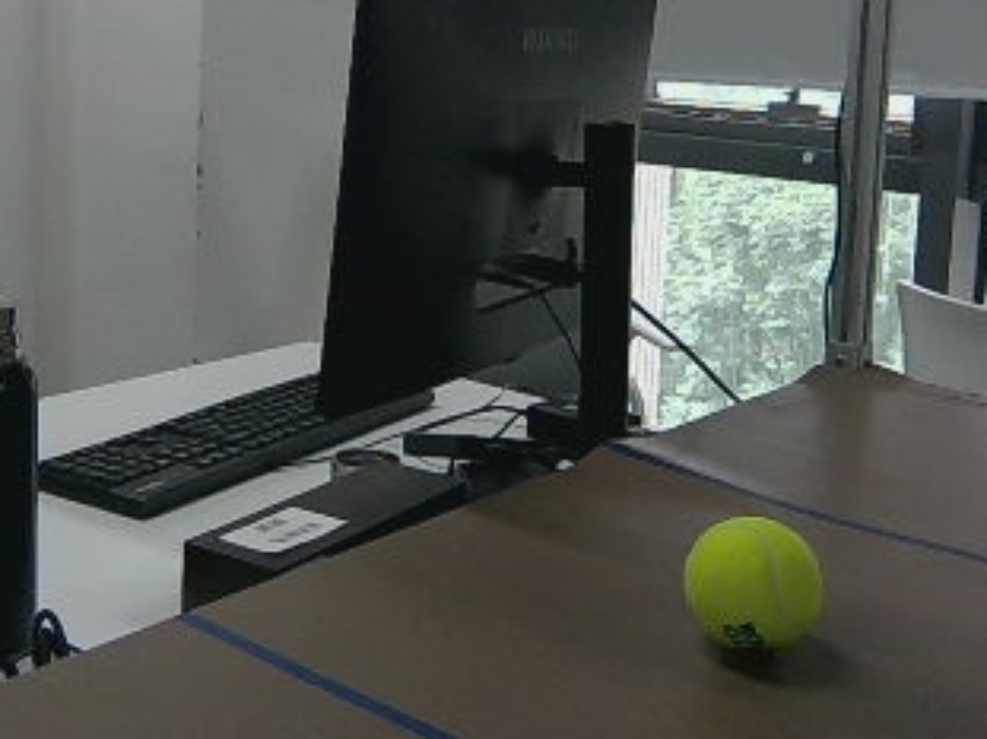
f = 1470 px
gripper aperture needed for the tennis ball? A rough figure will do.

3 inches.

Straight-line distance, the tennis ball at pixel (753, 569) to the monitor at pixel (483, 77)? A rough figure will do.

19 inches.

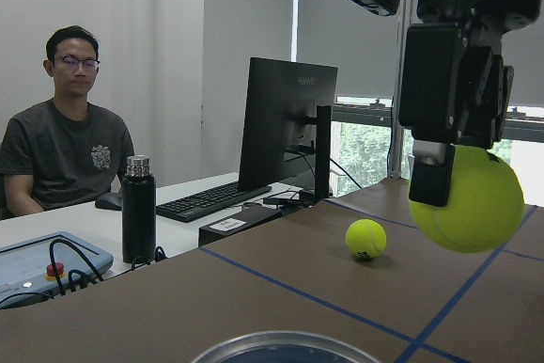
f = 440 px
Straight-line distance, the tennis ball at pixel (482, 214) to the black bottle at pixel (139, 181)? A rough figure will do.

30 inches.

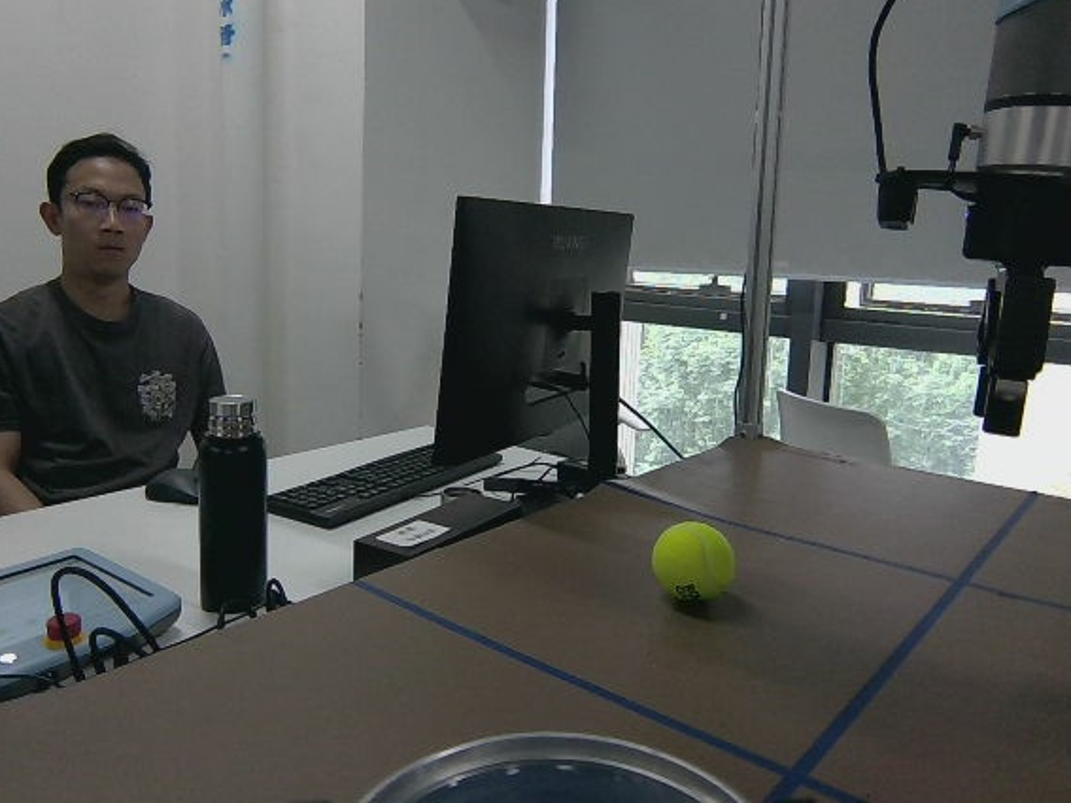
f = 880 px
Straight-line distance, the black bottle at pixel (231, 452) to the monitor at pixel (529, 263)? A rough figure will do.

17 inches.

